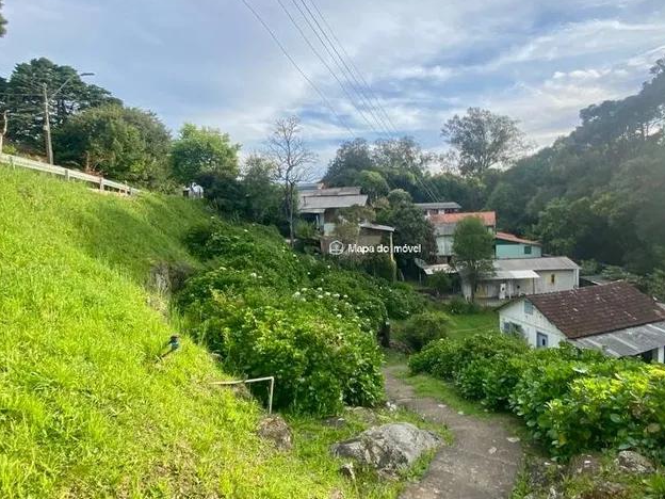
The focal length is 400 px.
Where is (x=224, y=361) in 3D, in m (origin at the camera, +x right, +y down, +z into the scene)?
(-1.25, 1.33, 4.88)

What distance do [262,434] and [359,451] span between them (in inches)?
34.8

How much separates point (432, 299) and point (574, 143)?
25.8 metres

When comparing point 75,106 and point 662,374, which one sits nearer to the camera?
point 662,374

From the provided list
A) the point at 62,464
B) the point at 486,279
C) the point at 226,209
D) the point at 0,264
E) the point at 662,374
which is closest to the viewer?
the point at 62,464

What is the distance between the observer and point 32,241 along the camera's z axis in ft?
17.4

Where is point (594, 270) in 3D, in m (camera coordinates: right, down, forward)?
(18.71, 1.48, 26.54)

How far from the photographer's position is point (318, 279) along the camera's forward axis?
14543mm

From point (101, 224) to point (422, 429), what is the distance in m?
6.69

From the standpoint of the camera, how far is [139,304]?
5045 millimetres

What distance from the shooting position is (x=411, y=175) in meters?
41.3

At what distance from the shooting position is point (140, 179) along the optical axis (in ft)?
60.0

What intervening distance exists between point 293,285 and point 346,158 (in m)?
34.5

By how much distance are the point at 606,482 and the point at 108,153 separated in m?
19.5

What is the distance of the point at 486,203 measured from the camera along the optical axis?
4144 cm

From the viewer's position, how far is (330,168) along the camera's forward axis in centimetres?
4533

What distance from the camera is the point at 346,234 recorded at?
20.2 meters

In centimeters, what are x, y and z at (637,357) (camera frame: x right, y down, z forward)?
(930, 329, 1118)

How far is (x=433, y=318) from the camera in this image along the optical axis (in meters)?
14.1

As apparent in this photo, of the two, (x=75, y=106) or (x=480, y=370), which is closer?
(x=480, y=370)

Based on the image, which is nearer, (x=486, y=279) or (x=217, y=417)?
(x=217, y=417)

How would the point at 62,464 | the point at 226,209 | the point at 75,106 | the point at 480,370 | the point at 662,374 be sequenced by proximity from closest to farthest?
the point at 62,464
the point at 662,374
the point at 480,370
the point at 226,209
the point at 75,106

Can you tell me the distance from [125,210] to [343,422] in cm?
779
